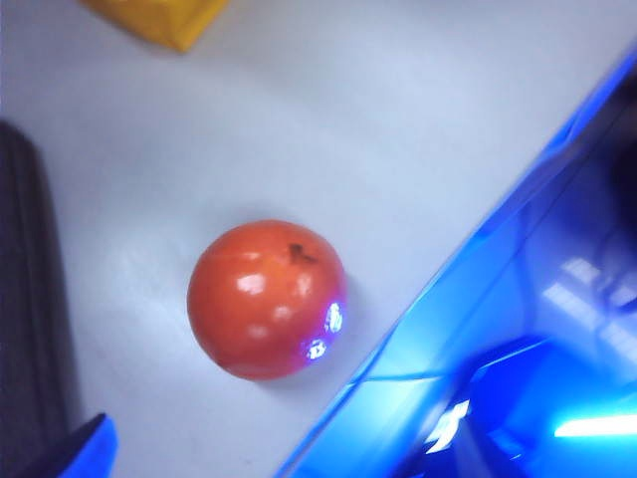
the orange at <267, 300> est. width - 74 mm
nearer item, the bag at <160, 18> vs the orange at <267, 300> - the orange
